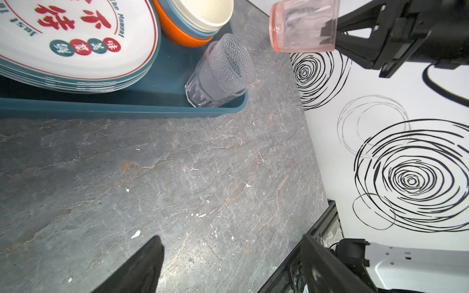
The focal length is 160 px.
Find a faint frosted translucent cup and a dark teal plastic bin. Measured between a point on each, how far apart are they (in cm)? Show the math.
Faint frosted translucent cup: at (220, 79), depth ≈ 23.7 cm
Dark teal plastic bin: at (152, 99), depth ≈ 25.7 cm
Offset in the image plane ≈ 11.1 cm
Depth offset = 25.7 - 23.7 = 2.0 cm
Total distance = sqrt(offset in the image plane^2 + depth offset^2) = sqrt(11.1^2 + 2.0^2) = 11.3 cm
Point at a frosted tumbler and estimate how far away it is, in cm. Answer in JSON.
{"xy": [303, 20], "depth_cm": 20.6}
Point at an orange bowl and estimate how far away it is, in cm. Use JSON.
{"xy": [176, 36], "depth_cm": 26.0}
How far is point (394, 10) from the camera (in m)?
0.182
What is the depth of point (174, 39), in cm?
26.9
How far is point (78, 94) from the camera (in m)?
0.197
